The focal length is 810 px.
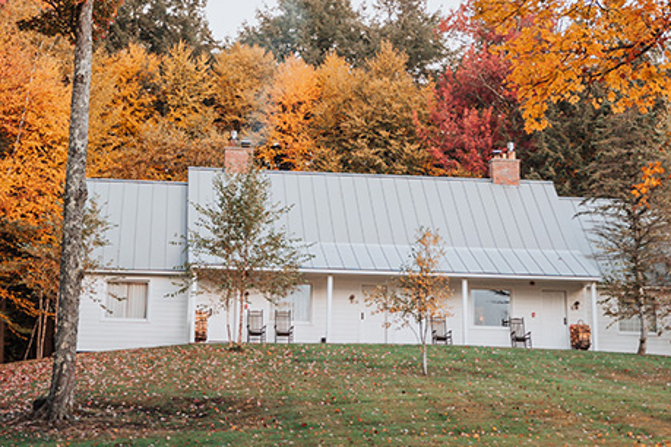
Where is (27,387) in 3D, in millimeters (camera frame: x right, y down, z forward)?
(-5828, 3095, 15567)

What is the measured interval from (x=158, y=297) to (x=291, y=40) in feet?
84.8

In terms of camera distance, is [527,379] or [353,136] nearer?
[527,379]

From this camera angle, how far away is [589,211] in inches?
948

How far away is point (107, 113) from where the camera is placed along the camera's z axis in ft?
97.1

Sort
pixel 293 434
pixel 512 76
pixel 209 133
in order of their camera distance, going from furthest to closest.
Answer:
pixel 209 133
pixel 293 434
pixel 512 76

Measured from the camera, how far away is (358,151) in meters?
32.6

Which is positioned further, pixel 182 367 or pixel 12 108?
pixel 12 108

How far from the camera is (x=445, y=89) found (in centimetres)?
3286

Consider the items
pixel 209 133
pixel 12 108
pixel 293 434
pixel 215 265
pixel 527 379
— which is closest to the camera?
pixel 293 434

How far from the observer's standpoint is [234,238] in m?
19.4

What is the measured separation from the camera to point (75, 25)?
12598mm

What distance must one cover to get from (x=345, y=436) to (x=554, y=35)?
6154 millimetres

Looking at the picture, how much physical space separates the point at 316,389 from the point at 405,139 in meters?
19.8

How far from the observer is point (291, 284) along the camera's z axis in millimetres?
19963

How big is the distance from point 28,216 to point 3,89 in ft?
13.4

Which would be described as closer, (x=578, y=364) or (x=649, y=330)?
(x=578, y=364)

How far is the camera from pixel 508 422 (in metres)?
12.7

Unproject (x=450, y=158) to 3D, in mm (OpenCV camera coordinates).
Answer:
(4638, -2622, 32386)

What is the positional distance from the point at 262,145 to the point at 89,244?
1550cm

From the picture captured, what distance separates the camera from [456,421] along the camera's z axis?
41.7 ft

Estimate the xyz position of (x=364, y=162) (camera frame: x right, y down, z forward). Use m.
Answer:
(1.19, -2.47, 32.75)

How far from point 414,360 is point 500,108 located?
17.4 metres
